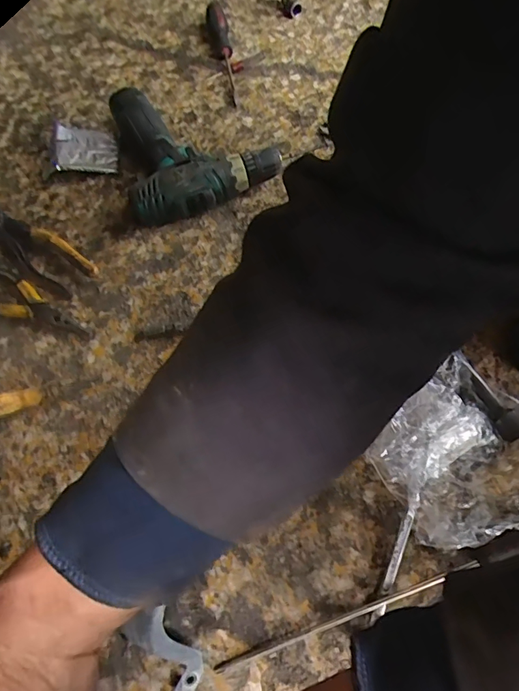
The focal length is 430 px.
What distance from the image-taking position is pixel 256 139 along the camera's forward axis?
2.044 ft

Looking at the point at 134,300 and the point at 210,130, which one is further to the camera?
the point at 210,130

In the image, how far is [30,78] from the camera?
668 millimetres

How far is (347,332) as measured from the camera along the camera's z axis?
17.1cm

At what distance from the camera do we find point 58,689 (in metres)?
0.170

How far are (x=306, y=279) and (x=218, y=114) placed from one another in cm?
56.5

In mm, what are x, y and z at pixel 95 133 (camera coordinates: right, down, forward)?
(-225, -292, 607)

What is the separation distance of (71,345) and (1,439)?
0.121 m

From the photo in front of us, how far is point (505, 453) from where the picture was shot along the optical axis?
42.5cm

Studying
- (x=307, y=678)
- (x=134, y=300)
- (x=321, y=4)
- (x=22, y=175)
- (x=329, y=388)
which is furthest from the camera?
(x=321, y=4)

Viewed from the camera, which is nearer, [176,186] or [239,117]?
[176,186]

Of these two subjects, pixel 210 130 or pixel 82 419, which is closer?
pixel 82 419

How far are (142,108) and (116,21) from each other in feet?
0.998

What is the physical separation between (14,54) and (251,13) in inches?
15.47

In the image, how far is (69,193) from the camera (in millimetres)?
586

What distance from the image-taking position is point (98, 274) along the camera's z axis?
0.521 meters

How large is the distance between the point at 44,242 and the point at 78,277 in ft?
0.212

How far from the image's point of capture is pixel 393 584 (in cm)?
38.3

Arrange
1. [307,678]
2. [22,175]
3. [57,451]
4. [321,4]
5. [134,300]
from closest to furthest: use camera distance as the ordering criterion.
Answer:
[307,678] → [57,451] → [134,300] → [22,175] → [321,4]

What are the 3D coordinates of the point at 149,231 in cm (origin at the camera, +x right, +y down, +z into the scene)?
(-13.9, -14.5, 55.8)

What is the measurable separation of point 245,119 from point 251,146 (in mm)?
42

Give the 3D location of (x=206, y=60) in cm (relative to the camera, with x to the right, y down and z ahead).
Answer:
(-8.3, -45.4, 70.0)

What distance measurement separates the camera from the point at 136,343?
49.3cm
